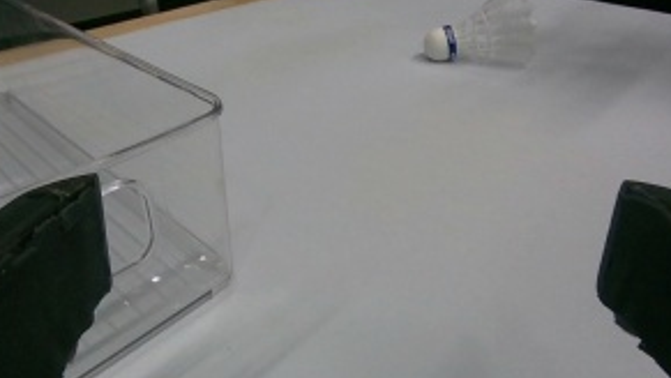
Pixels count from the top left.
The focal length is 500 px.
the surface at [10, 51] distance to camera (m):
0.294
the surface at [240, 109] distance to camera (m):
0.326
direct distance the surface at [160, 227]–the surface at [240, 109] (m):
0.180
